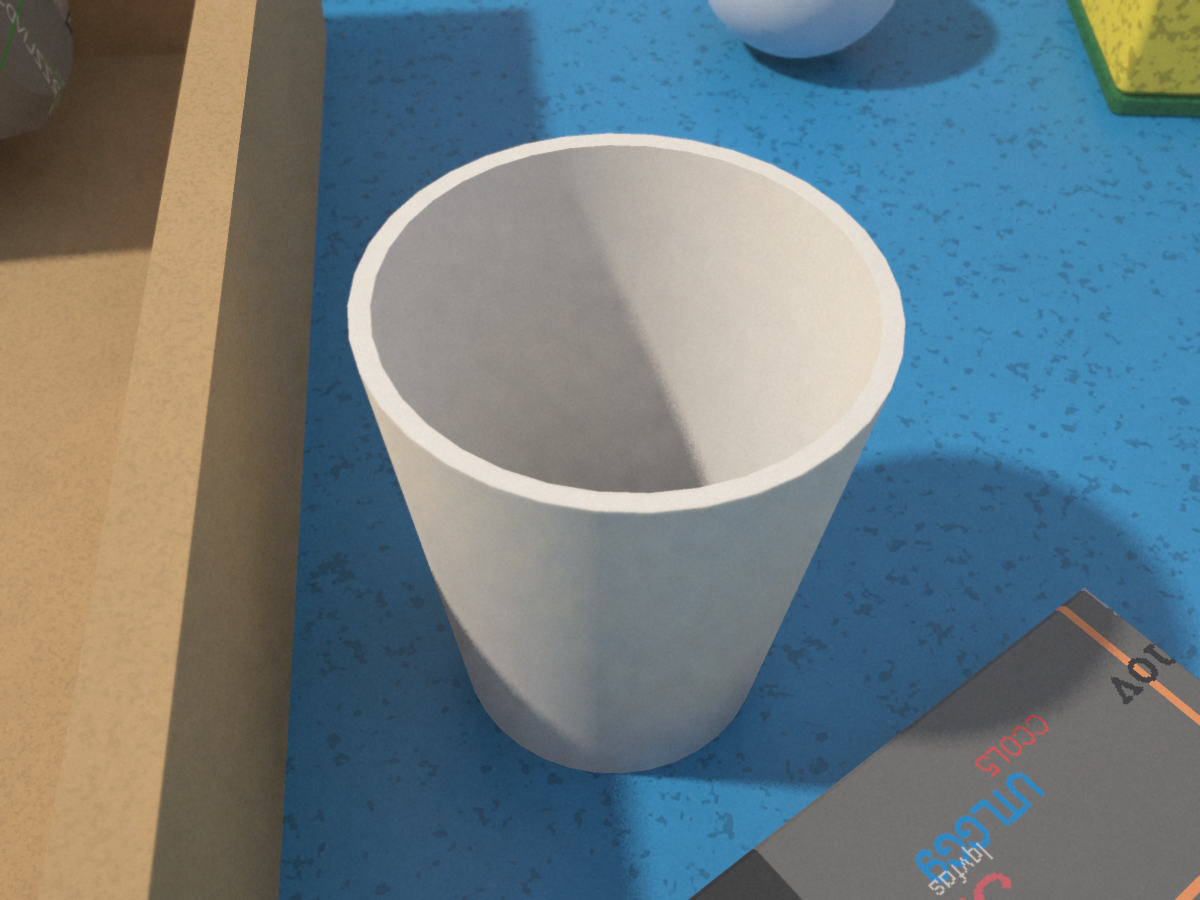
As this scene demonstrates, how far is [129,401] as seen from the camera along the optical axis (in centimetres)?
18.7

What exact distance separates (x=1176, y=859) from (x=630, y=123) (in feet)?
0.750

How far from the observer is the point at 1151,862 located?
200 millimetres

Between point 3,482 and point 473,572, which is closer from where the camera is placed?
point 473,572

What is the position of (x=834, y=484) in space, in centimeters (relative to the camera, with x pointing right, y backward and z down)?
(3.1, -18.2, 0.5)

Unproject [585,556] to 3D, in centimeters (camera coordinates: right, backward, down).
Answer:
(-0.2, -17.3, 1.3)

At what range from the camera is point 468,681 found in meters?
0.246

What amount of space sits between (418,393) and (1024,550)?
0.420 feet

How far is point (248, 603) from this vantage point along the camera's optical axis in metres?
0.208

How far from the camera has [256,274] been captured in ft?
0.773

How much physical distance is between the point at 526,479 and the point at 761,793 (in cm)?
9.3

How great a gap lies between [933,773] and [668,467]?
0.242ft

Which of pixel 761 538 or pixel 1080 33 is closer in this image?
pixel 761 538

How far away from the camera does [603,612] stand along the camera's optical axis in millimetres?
185

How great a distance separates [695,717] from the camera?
0.222 meters

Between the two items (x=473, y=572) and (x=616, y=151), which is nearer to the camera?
(x=473, y=572)

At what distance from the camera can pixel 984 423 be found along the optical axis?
0.290 meters
